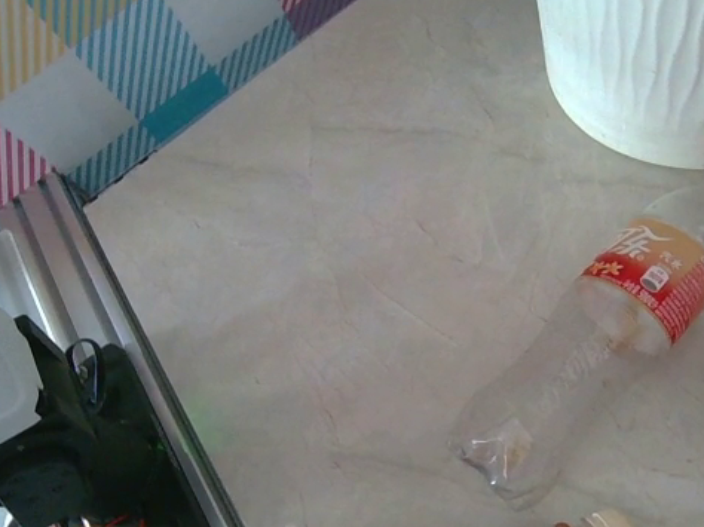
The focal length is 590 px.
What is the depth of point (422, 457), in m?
0.354
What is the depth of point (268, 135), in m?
0.486
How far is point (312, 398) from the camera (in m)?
0.387
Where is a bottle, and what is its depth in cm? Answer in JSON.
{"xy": [634, 300], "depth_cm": 29.2}
